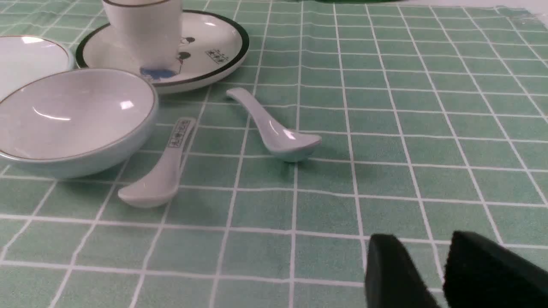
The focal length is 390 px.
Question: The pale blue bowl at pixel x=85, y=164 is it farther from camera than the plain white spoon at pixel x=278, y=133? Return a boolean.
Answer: false

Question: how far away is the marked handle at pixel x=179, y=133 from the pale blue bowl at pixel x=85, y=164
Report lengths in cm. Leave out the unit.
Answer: 9.0

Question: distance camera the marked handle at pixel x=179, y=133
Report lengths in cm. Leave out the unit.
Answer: 35.0

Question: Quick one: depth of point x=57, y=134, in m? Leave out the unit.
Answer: 0.348

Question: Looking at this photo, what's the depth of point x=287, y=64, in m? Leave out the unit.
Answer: 0.459

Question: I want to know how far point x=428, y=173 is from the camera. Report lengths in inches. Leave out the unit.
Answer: 13.0

